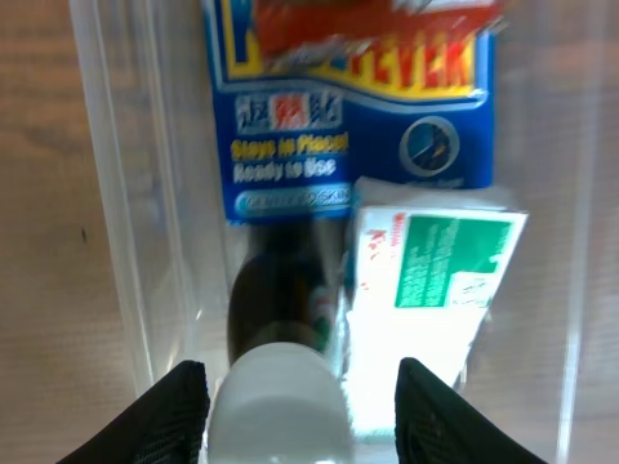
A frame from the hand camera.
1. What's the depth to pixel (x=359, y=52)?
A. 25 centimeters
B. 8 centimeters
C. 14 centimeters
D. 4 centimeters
C
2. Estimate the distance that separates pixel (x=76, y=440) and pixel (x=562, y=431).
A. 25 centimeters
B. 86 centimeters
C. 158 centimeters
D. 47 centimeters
A
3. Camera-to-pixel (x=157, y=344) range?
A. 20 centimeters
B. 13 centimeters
A
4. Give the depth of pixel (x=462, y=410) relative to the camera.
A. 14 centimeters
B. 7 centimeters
B
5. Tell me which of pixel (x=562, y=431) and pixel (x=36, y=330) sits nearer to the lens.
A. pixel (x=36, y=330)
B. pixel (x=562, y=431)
A
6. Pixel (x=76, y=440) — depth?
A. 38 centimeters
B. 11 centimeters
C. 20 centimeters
C
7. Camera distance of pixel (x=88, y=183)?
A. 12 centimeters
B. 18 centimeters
B
